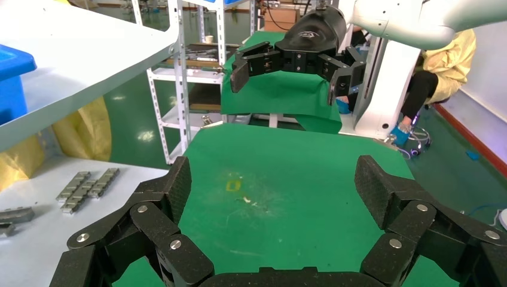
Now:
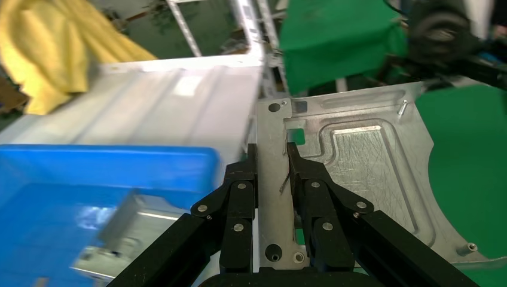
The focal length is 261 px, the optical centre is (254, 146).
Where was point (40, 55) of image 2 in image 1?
out of view
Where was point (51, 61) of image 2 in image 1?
out of view
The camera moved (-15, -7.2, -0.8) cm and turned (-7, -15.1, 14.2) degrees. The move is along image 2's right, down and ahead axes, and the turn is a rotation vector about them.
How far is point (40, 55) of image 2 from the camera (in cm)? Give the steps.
Same point in image 1: out of view, so can't triangulate
Depth: about 67.2 cm
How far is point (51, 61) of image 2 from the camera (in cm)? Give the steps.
Same point in image 1: out of view, so can't triangulate
Depth: about 67.2 cm
